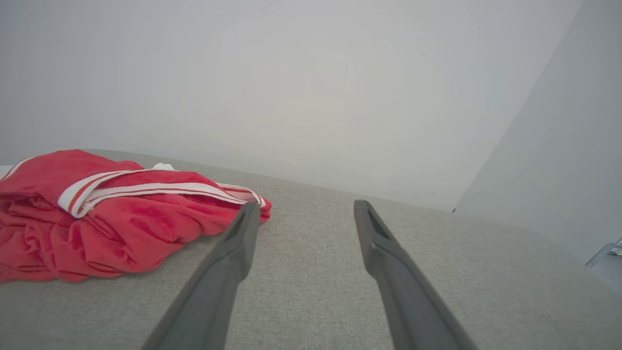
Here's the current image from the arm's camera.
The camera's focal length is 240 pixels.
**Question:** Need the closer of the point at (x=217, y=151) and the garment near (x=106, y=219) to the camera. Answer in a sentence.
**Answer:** Of the point at (x=217, y=151) and the garment near (x=106, y=219), the lower depth value goes to the garment near (x=106, y=219).

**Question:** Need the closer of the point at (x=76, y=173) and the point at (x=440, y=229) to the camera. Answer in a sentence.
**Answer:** Of the point at (x=76, y=173) and the point at (x=440, y=229), the lower depth value goes to the point at (x=76, y=173).

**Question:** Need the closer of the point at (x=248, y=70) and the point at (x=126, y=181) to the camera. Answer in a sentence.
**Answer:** Of the point at (x=248, y=70) and the point at (x=126, y=181), the lower depth value goes to the point at (x=126, y=181).

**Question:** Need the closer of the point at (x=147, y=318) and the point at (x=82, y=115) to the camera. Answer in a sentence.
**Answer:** Of the point at (x=147, y=318) and the point at (x=82, y=115), the lower depth value goes to the point at (x=147, y=318).

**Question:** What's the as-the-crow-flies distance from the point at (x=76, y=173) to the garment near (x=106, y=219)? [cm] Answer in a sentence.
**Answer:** distance from the point at (x=76, y=173) to the garment near (x=106, y=219) is roughly 6.8 cm

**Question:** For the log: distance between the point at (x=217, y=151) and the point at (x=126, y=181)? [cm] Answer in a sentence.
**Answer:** The distance of the point at (x=217, y=151) from the point at (x=126, y=181) is about 32.2 cm.

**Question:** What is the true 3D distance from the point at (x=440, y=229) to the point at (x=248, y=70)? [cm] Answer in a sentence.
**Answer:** The distance from the point at (x=440, y=229) to the point at (x=248, y=70) is 43.9 cm.

